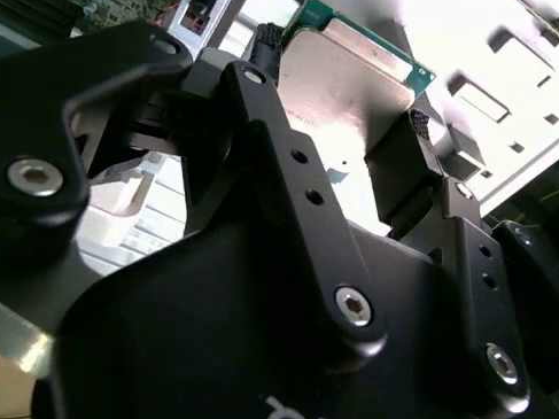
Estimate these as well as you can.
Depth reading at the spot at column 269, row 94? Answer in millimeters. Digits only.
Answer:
109
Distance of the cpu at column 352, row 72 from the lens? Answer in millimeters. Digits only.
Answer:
146
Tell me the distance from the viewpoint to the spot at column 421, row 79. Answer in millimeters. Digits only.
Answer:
158
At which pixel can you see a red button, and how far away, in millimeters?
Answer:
no red button in view
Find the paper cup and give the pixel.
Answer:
no paper cup visible
